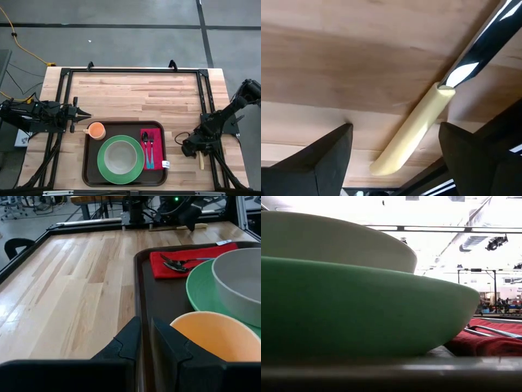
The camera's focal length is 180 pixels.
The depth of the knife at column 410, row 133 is 0.097 m.
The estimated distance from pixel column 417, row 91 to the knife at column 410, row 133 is 0.027 m.
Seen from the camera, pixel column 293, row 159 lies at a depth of 0.058 m.
